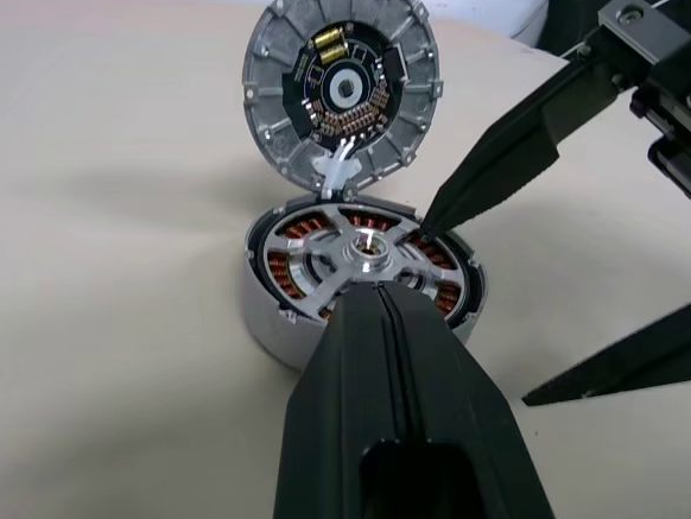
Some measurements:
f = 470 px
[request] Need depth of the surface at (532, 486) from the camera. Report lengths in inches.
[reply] Around 2.2 in.
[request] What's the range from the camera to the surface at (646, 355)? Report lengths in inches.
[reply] Around 4.9 in.
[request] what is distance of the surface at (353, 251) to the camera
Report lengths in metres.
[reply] Around 0.176 m.
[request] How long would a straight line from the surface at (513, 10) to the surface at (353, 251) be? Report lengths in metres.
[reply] Around 1.067 m.
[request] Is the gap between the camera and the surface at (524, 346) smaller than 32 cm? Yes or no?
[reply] Yes.
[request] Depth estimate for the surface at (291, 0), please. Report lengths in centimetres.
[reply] Around 17.4 cm.
